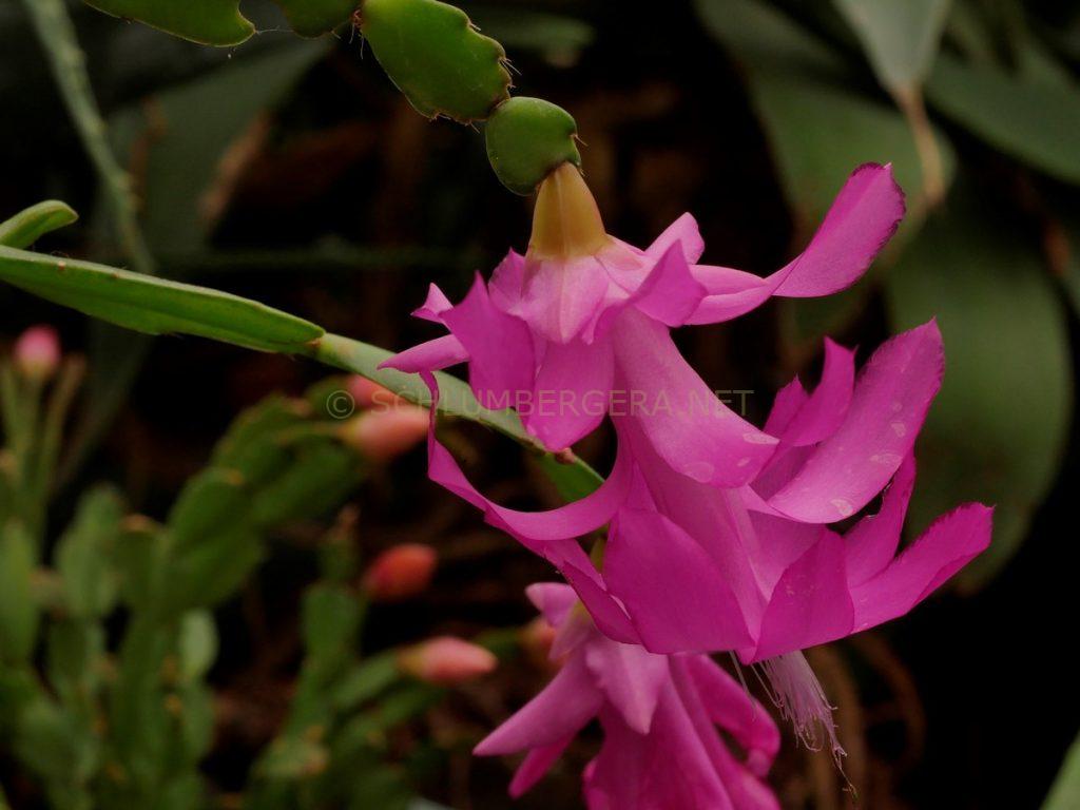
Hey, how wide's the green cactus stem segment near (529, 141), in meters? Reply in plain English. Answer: In reality, the green cactus stem segment near (529, 141) is 0.010 metres wide.
